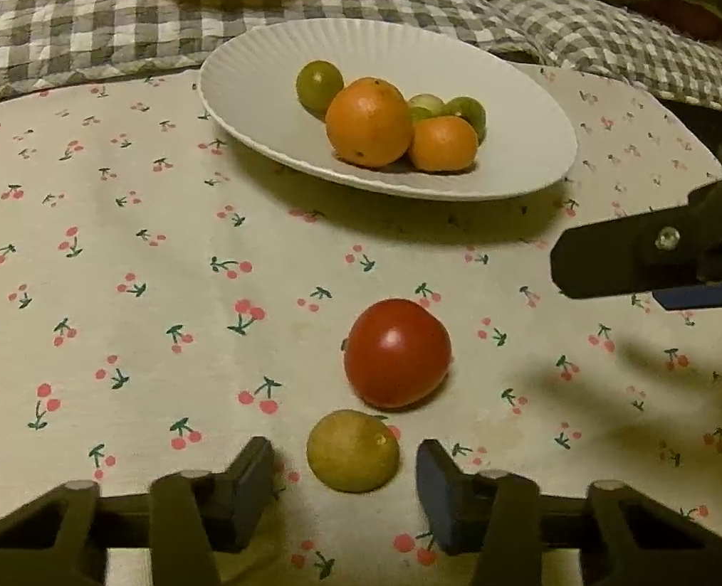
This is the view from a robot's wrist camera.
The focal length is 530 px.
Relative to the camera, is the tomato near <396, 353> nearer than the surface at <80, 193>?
Yes

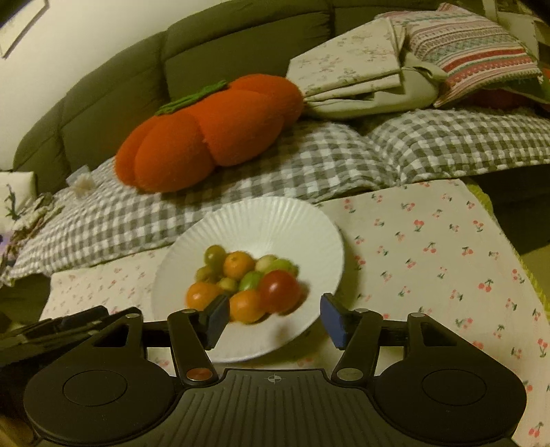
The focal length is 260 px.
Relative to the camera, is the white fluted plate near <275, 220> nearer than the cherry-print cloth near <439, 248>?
No

